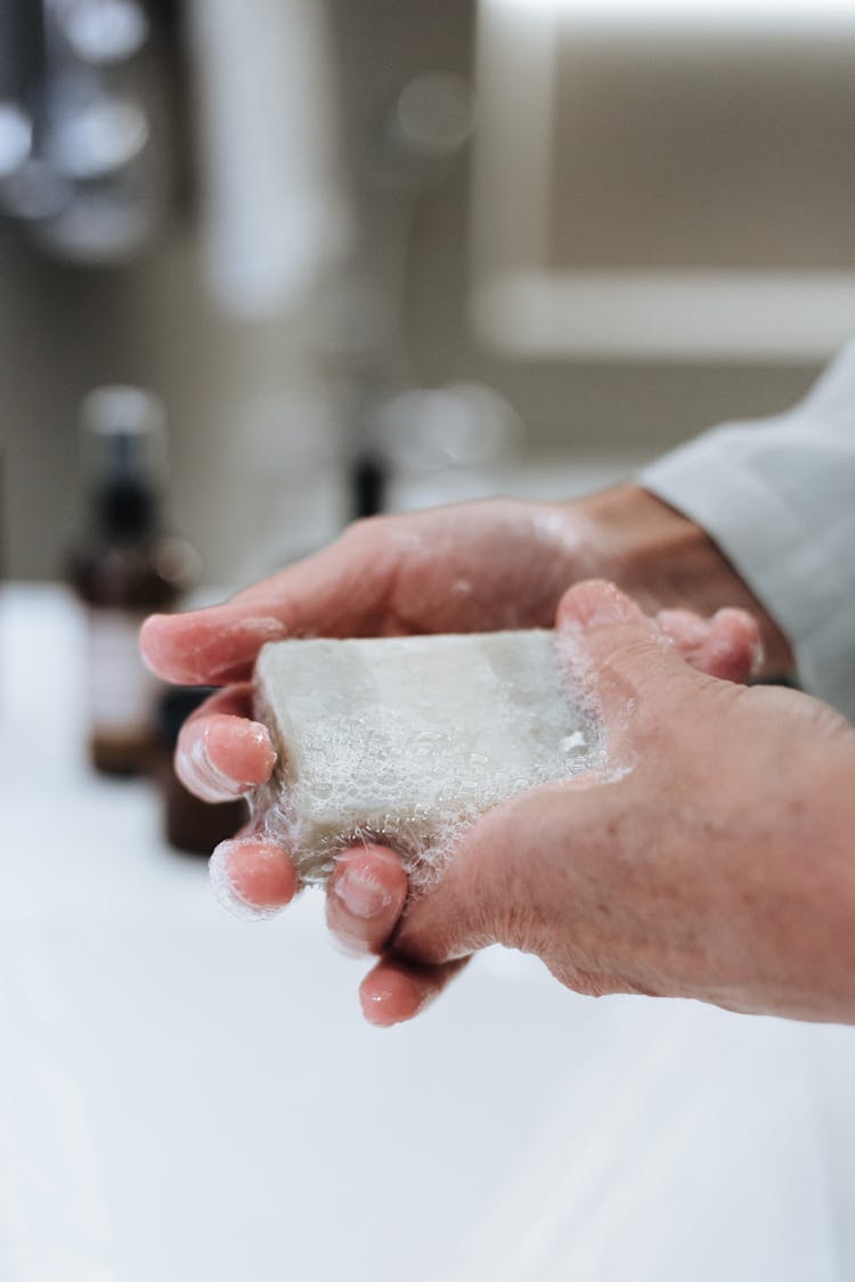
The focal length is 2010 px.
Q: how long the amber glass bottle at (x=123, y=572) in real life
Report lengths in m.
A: ~0.142 m
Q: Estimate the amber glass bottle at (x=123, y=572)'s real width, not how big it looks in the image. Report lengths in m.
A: ~0.045 m
